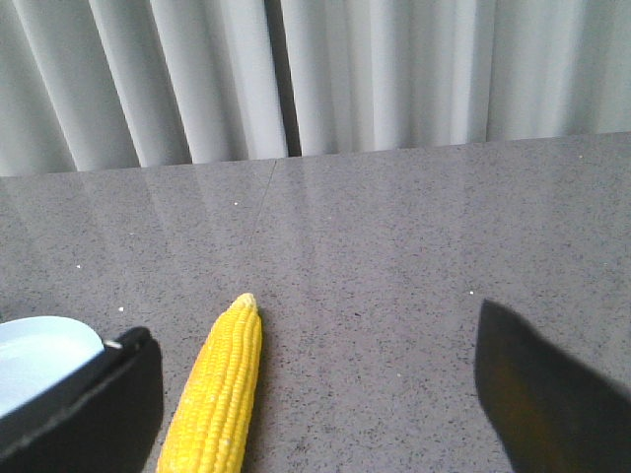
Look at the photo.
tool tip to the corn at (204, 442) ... 0.214 metres
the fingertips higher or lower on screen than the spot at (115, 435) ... higher
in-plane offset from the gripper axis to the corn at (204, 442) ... 0.069 metres left / 0.155 metres down
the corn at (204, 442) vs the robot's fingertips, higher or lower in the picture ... lower
